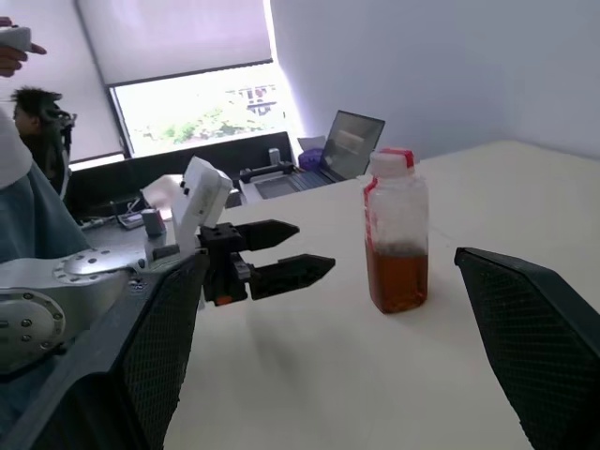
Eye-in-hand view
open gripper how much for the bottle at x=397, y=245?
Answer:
Roughly 5.7 centimetres.
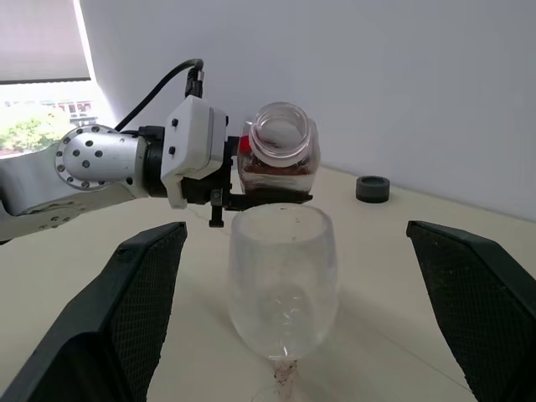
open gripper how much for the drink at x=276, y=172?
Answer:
Roughly 5.5 centimetres.
